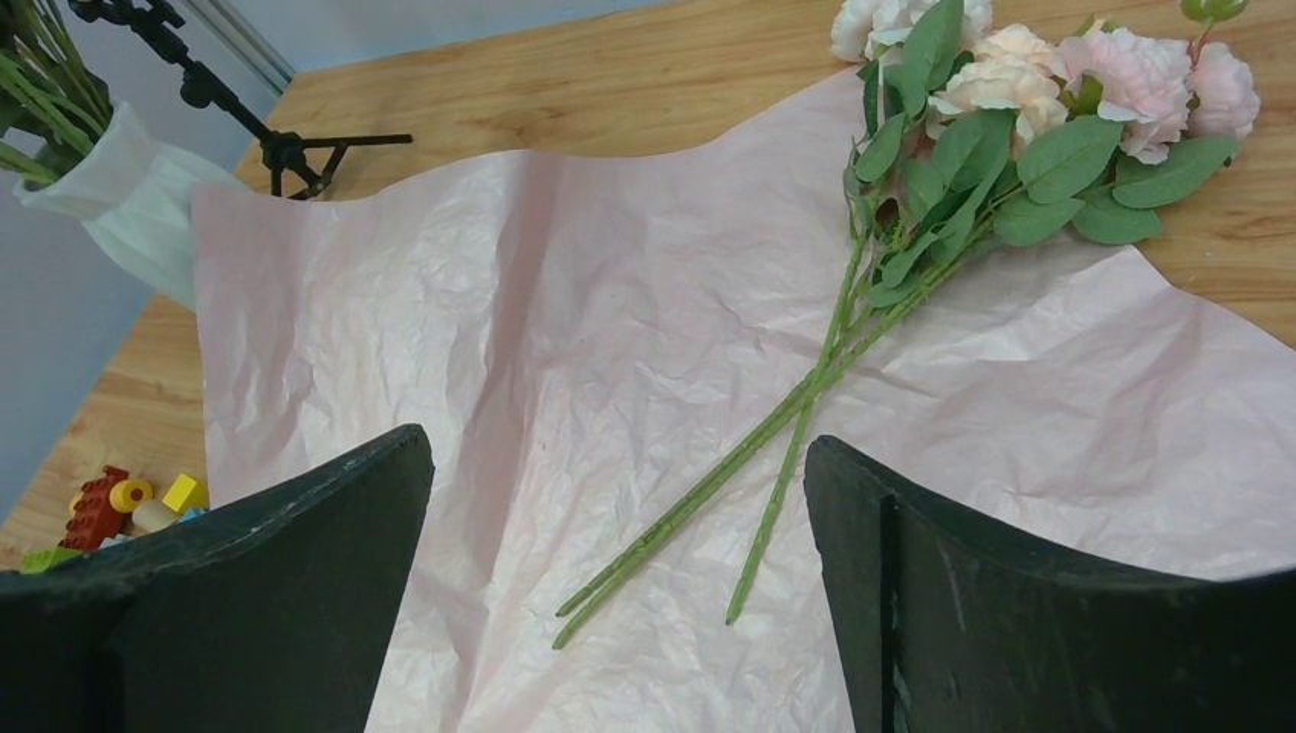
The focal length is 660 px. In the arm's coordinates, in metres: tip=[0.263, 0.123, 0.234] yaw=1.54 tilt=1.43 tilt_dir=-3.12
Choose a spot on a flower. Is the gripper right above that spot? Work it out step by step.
Flower: at (1221, 83)
Going straight down, the gripper lands at: (789, 614)
Error right in the picture ~ 0.250 m
Error up in the picture ~ 0.228 m
Picture right, in the arm's axes = (cos(yaw), sin(yaw)) = (cos(1.54), sin(1.54)) = (0.031, 1.000)
Picture up, in the arm's axes = (-sin(yaw), cos(yaw)) = (-1.000, 0.031)
Move = error right * picture right + error up * picture up = 0.250 * (0.031, 1.000) + 0.228 * (-1.000, 0.031) = (-0.220, 0.257) m
Target = tip + move = (0.263, 0.123) + (-0.220, 0.257) = (0.043, 0.380) m
Distance to move = sqrt((-0.220)**2 + 0.257**2) = 0.338 m
Lined up (within 0.02 m)? 0.338 >= 0.02, so no
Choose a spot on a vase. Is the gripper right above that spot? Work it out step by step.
Vase: at (123, 191)
Going straight down, the gripper lands at: (789, 614)
Error right in the picture ~ -0.276 m
Error up in the picture ~ 0.181 m
Picture right, in the arm's axes = (cos(yaw), sin(yaw)) = (cos(1.54), sin(1.54)) = (0.031, 1.000)
Picture up, in the arm's axes = (-sin(yaw), cos(yaw)) = (-1.000, 0.031)
Move = error right * picture right + error up * picture up = -0.276 * (0.031, 1.000) + 0.181 * (-1.000, 0.031) = (-0.190, -0.270) m
Target = tip + move = (0.263, 0.123) + (-0.190, -0.270) = (0.073, -0.147) m
Distance to move = sqrt((-0.190)**2 + (-0.270)**2) = 0.330 m
Lined up (within 0.02 m)? 0.330 >= 0.02, so no
